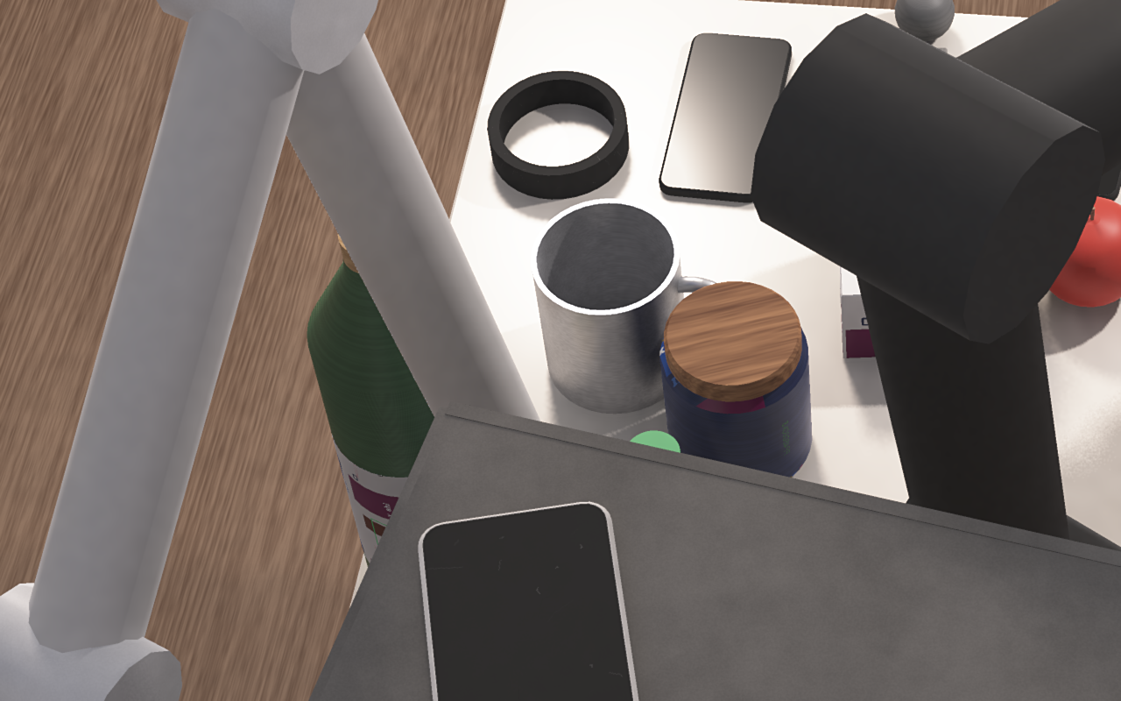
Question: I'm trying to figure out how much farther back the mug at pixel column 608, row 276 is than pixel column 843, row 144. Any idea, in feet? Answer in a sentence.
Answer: The front-to-back separation from pixel column 843, row 144 back to the mug at pixel column 608, row 276 is 2 ft.

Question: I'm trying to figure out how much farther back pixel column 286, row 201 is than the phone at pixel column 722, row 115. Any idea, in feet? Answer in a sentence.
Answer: The front-to-back separation from the phone at pixel column 722, row 115 back to pixel column 286, row 201 is 3 ft.

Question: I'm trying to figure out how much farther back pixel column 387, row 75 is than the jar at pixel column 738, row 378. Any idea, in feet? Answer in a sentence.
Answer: The front-to-back separation from the jar at pixel column 738, row 378 back to pixel column 387, row 75 is 4 ft.

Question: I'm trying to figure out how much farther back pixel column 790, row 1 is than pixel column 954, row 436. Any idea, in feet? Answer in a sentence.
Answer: The front-to-back separation from pixel column 954, row 436 back to pixel column 790, row 1 is 5 ft.

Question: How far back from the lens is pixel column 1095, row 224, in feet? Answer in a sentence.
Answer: The camera is separated from pixel column 1095, row 224 by 6 ft.

